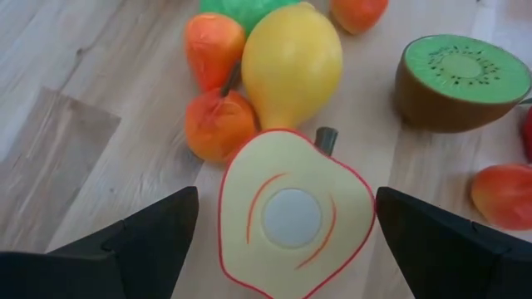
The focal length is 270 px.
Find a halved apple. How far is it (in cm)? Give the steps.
Position in the image: (295, 211)
Opposite edges: (223, 178), (348, 262)
Span in pixels = √((348 − 223)² + (262 − 178)²) = 151 px
Actual span ≈ 5.2 cm
Depth = focal length × actual span / span in pixels = 270 × 5.2 / 151 = 9.3 cm
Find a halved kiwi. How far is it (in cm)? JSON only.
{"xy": [461, 79], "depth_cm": 11.3}
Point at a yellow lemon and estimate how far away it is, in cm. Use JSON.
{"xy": [291, 62], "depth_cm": 9.9}
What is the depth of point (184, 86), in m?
0.13
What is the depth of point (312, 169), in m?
0.09
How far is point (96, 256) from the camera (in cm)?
5.5
